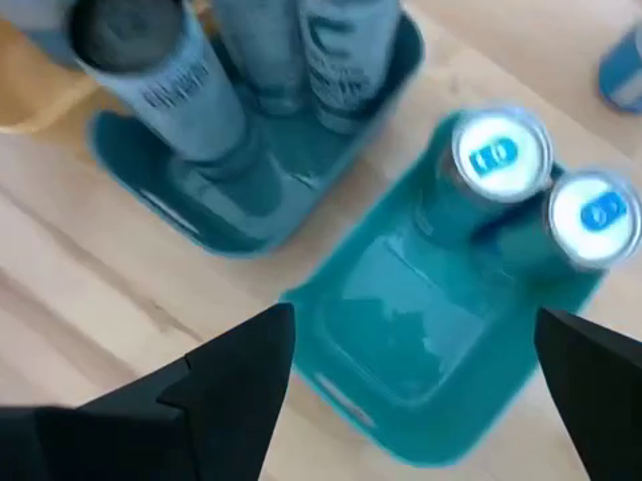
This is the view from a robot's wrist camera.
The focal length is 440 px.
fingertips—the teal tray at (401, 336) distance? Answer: around 23cm
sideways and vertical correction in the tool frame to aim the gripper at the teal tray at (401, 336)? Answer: 1cm right, 13cm down
